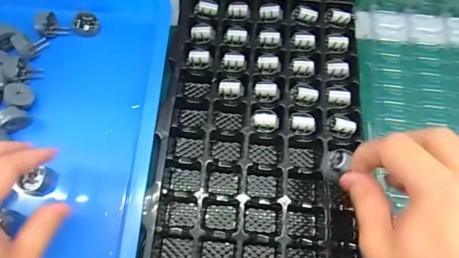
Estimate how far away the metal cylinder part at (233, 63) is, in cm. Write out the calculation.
Endpoints: (221, 62), (245, 62)
Physical span ≈ 2.6 cm
Apparent span = 245 − 221 = 24 px
Focal length ≈ 320 px
Distance = focal length × physical span / apparent span = 320 × 2.6 / 24 = 34.7 cm
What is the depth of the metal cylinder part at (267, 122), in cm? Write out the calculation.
Endpoints: (251, 120), (279, 120)
Physical span ≈ 2.9 cm
Apparent span = 279 − 251 = 28 px
Distance = focal length × physical span / apparent span = 320 × 2.9 / 28 = 33.1 cm
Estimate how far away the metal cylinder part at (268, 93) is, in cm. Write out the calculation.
Endpoints: (254, 92), (279, 92)
Physical span ≈ 2.7 cm
Apparent span = 279 − 254 = 25 px
Distance = focal length × physical span / apparent span = 320 × 2.7 / 25 = 34.6 cm
